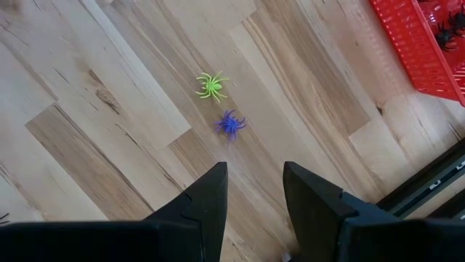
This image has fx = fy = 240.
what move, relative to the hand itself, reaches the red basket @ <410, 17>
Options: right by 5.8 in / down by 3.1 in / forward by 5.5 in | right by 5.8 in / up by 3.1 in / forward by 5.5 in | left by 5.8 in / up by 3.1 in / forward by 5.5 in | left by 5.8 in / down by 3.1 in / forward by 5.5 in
right by 5.8 in / up by 3.1 in / forward by 5.5 in
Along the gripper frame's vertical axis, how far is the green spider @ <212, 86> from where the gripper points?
up by 0.5 in
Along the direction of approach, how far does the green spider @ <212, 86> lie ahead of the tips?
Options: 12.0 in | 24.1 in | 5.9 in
5.9 in
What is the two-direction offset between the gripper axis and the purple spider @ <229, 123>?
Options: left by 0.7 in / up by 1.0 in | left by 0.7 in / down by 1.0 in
left by 0.7 in / down by 1.0 in
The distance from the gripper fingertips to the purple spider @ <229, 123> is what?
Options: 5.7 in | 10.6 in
5.7 in
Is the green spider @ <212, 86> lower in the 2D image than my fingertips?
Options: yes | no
no
